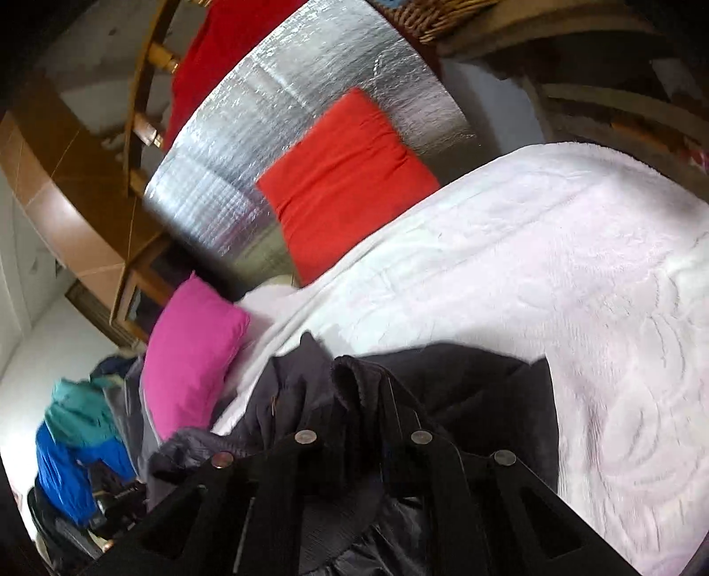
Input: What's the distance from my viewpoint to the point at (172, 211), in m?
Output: 0.764 metres.
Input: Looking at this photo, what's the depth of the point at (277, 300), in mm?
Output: 573 millimetres.
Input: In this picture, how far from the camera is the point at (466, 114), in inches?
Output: 22.6 inches.
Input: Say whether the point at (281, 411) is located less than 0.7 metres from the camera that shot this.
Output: Yes.
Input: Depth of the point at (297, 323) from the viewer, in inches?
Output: 18.8 inches.
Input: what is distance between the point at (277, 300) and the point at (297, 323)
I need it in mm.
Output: 126 millimetres.
